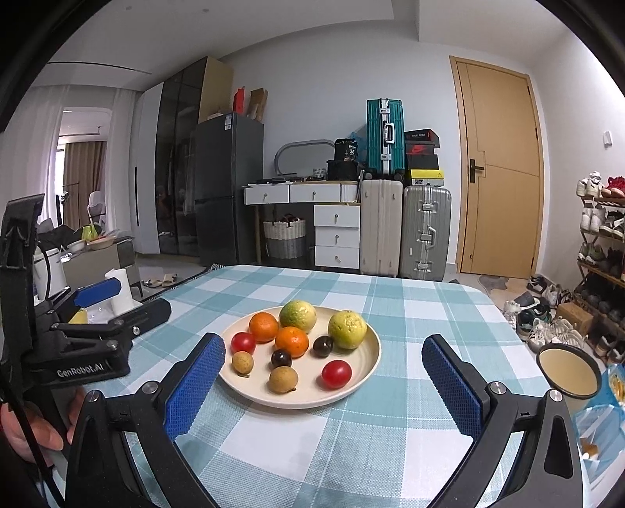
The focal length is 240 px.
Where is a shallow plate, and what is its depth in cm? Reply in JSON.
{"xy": [311, 394], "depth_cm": 23.0}
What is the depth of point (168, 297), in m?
0.45
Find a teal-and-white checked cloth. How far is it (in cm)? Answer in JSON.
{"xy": [387, 447], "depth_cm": 16.4}
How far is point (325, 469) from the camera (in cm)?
14.4
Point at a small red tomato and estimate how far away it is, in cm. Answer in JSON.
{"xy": [337, 372], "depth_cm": 23.3}
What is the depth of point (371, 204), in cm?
189.1
